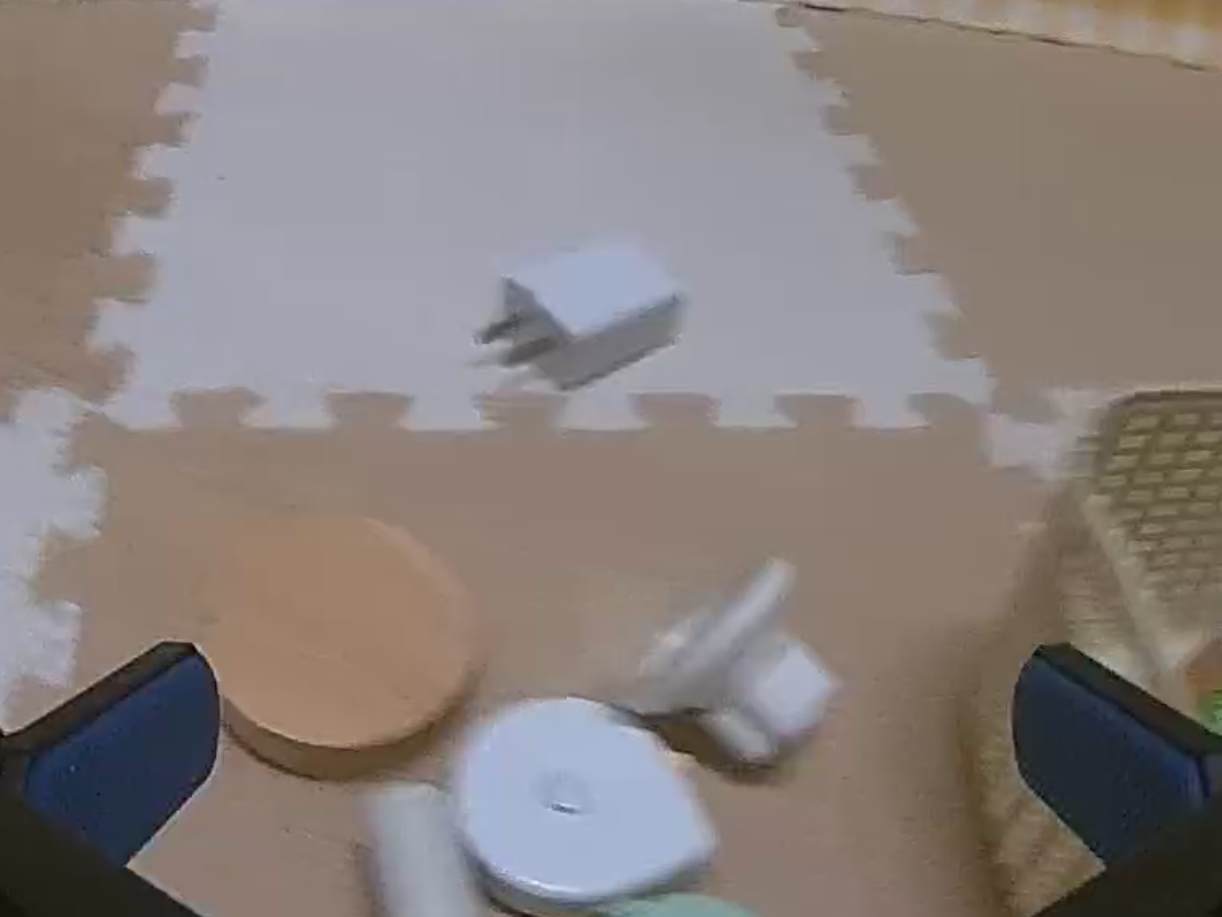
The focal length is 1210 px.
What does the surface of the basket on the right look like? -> It has a woven, grid-like pattern with small openings.
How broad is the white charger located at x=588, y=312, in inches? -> Probably around 1.6 in.
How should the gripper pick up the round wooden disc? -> Grip it by opposite edges.
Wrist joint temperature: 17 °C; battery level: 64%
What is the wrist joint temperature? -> 17 °C
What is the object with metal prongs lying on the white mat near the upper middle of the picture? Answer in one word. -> Charger
